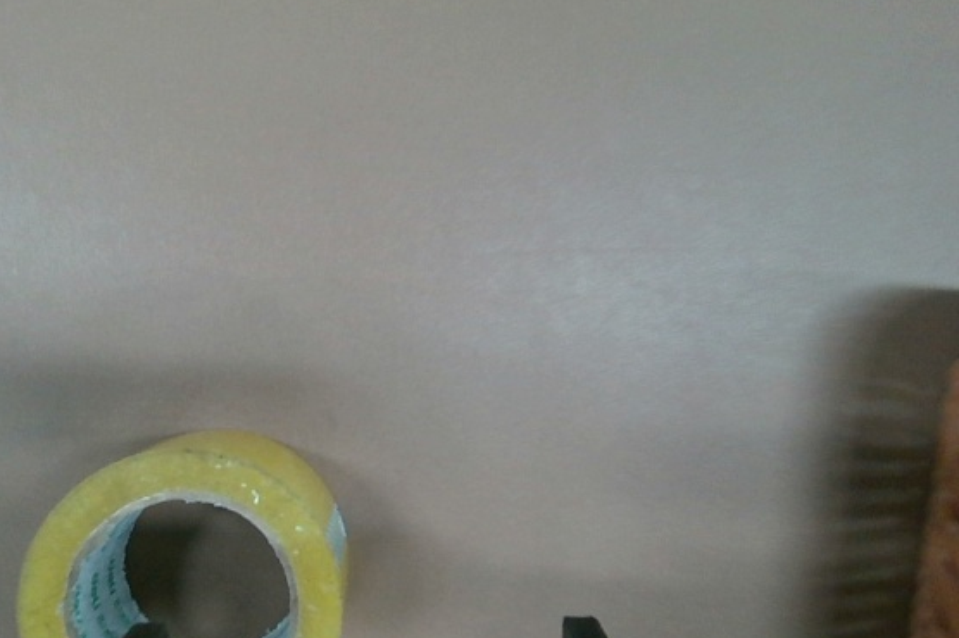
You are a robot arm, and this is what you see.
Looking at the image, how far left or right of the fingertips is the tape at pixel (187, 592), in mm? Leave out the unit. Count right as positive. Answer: -76
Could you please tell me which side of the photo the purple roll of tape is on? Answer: The roll of tape is actually yellow rather than purple, and it is on the left side of the photo.
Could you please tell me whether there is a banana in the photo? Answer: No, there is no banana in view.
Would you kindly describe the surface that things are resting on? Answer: It is a plain, smooth, greyish-beige surface with a slight sheen and some soft shadows.
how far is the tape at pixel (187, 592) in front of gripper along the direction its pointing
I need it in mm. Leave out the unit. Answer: 94
